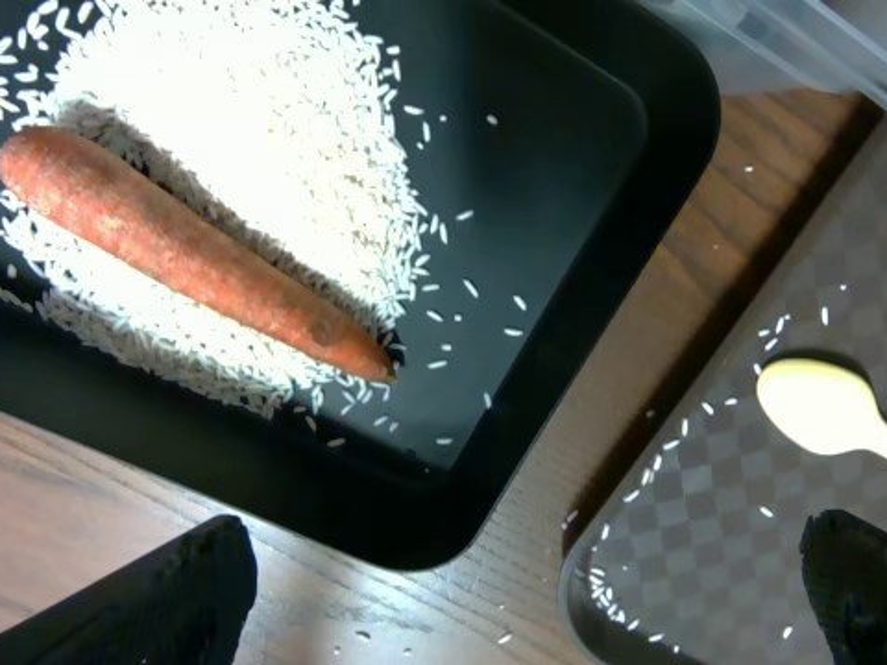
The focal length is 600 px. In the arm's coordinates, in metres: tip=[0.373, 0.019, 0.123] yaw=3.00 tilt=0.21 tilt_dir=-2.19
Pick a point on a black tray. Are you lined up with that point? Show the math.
Black tray: at (547, 361)
Where the gripper would land: (486, 332)
Gap right in the image ~ 0.021 m
Gap up in the image ~ -0.006 m
Image right, in the arm's axes = (cos(yaw), sin(yaw)) = (cos(3.00), sin(3.00)) = (-0.990, 0.141)
Image up, in the arm's axes = (-sin(yaw), cos(yaw)) = (-0.141, -0.990)
Move = gap right * image right + gap up * image up = 0.021 * (-0.990, 0.141) + (-0.006) * (-0.141, -0.990) = (-0.020, 0.009) m
New position = tip + move = (0.373, 0.019) + (-0.020, 0.009) = (0.353, 0.028) m
Distance to move = sqrt((-0.020)**2 + 0.009**2) = 0.022 m
Lined up (within 0.02 m)? 0.022 >= 0.02, so no
